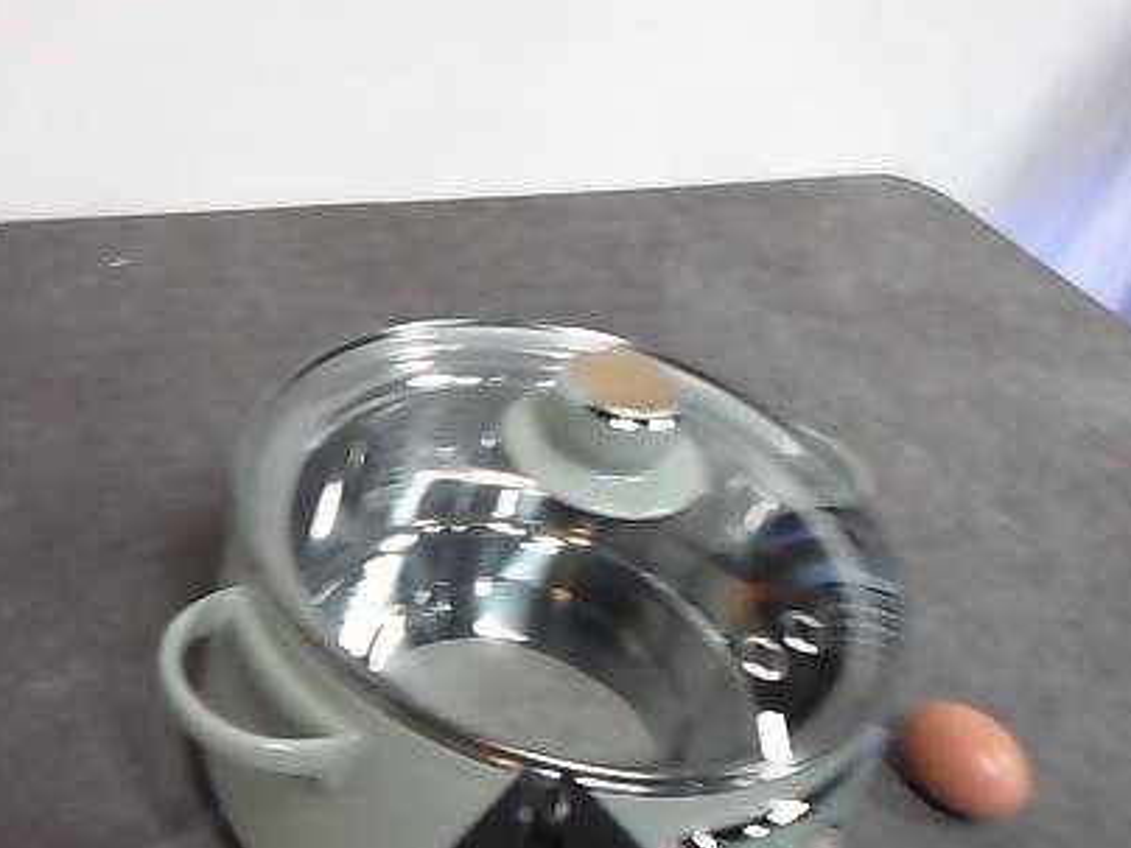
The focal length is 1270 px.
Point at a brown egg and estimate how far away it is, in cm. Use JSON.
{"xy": [961, 759], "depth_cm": 55.3}
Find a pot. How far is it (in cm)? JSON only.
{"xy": [527, 549], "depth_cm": 52.3}
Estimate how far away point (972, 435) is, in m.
0.83
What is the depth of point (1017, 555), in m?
0.74
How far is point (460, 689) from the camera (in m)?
0.53
